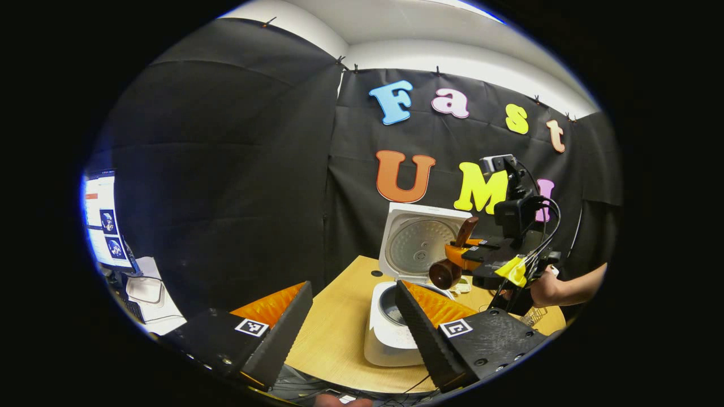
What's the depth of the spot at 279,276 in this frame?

about 78.9 cm

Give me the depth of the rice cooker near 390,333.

about 25.3 cm

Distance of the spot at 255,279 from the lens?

about 67.5 cm

